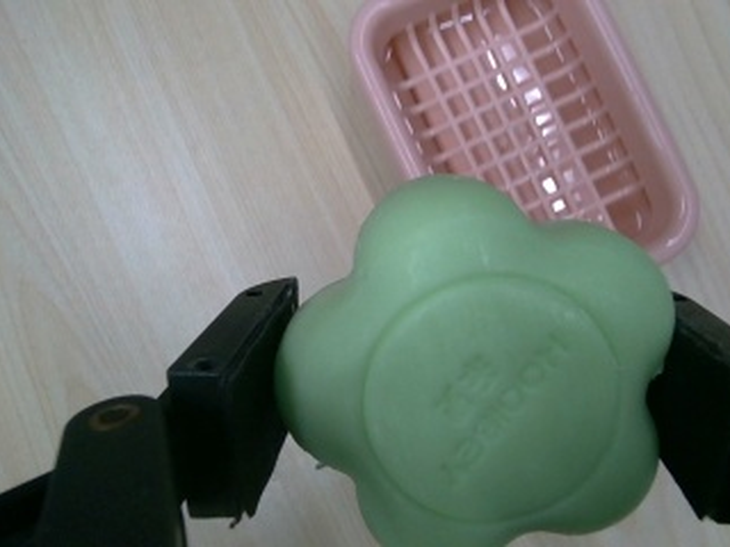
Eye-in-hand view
Given the dish seen at x=518, y=108 and the surface at x=33, y=119, return the one farther from the camera. Answer in a sentence.
The surface at x=33, y=119 sits farther back.
Would you say the green flower-shaped soap seen at x=473, y=377 sits under 20 centimetres away from the camera? Return a boolean.
True
What's the camera's distance to the surface at x=80, y=119? Give it in centimetres. No need to be exact. Tell me briefly.
About 21 centimetres from the camera.
